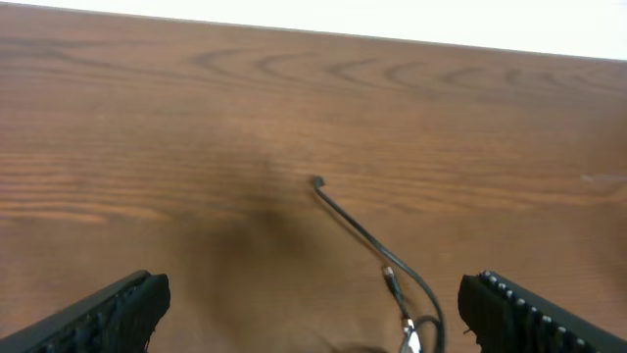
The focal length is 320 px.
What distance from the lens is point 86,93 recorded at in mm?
388

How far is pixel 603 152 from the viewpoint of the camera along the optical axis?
50.1 centimetres

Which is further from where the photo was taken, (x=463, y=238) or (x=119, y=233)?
(x=463, y=238)

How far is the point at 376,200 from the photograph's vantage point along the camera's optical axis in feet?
1.23

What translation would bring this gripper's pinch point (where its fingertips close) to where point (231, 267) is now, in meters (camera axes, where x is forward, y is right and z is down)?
(0.208, -0.079, 0.052)

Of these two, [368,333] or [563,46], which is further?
[563,46]

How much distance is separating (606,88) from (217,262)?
0.77 meters

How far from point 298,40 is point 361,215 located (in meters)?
0.32

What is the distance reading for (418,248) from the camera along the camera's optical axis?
349 mm

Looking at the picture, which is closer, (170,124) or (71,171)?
(71,171)

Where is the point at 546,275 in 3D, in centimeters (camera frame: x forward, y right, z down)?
(35.8, 26.2, 11.2)

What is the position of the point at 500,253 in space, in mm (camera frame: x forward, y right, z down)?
(364, 212, 88)

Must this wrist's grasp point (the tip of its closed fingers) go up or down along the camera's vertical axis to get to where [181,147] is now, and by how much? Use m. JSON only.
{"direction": "up", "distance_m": 0.068}

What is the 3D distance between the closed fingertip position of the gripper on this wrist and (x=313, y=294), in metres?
0.22

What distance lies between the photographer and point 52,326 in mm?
61

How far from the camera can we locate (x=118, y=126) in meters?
0.37

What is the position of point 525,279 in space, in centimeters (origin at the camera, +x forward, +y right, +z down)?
(35.1, 23.3, 11.5)

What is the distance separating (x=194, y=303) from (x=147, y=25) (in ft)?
1.38

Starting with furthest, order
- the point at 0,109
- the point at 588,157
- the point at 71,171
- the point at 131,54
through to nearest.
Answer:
1. the point at 588,157
2. the point at 131,54
3. the point at 0,109
4. the point at 71,171

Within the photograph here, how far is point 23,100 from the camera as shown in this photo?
36.6 centimetres

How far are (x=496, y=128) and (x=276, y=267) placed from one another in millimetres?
395

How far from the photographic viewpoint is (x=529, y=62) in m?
0.62

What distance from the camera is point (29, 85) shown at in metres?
0.38

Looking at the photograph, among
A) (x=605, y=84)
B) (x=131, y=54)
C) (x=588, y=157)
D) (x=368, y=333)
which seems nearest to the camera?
(x=368, y=333)

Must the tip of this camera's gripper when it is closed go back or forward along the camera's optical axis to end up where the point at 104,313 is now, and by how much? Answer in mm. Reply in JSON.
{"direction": "back", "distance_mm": 24}

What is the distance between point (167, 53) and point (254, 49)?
12.5 cm

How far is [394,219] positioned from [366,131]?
131 mm
